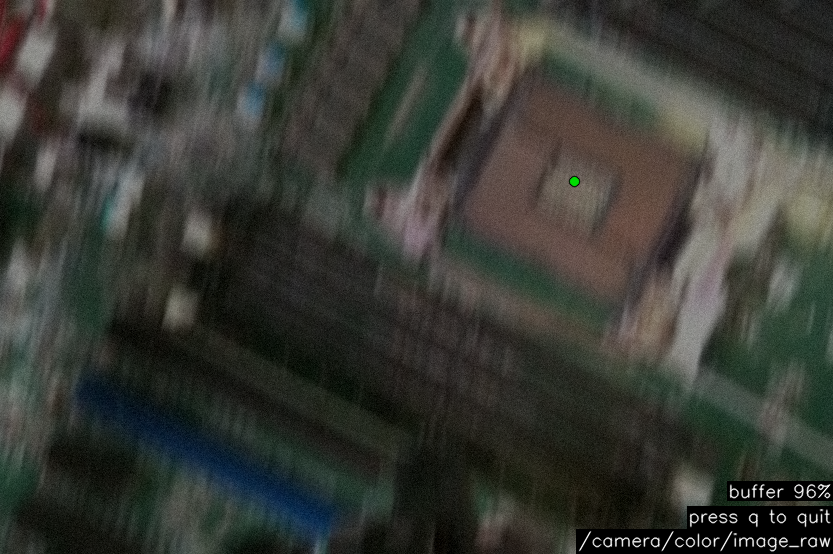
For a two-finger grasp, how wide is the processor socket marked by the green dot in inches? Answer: 3 inches
